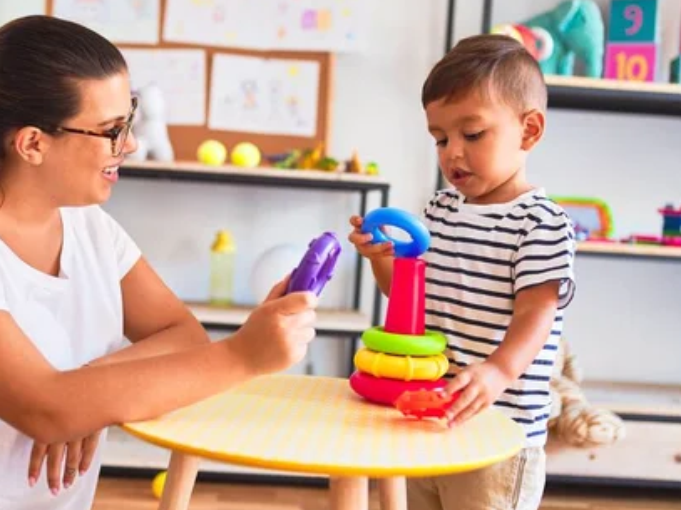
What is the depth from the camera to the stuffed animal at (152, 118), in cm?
278.3
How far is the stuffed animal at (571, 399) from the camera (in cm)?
255.7
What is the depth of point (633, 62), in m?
2.760
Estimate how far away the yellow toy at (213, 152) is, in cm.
277.1
